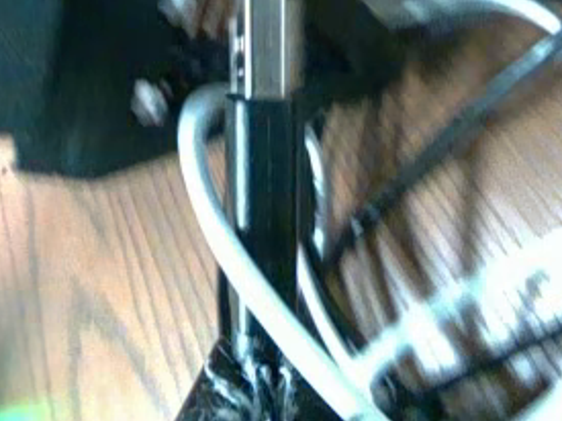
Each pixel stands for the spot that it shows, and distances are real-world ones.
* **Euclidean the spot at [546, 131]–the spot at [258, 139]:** 0.09 metres.
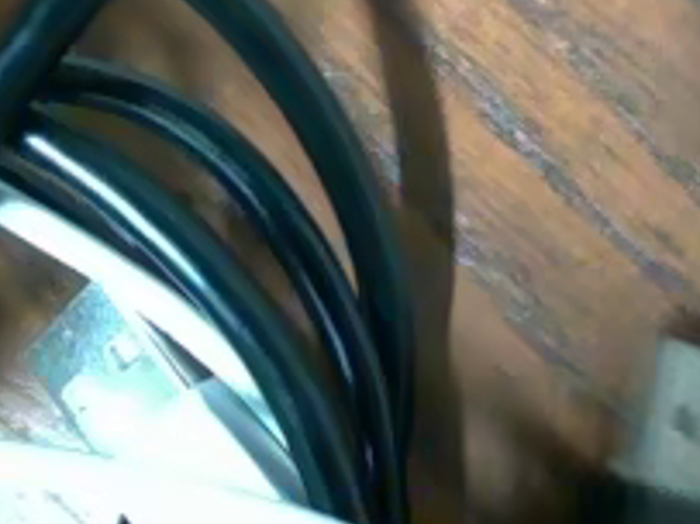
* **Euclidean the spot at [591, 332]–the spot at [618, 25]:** 0.03 metres.
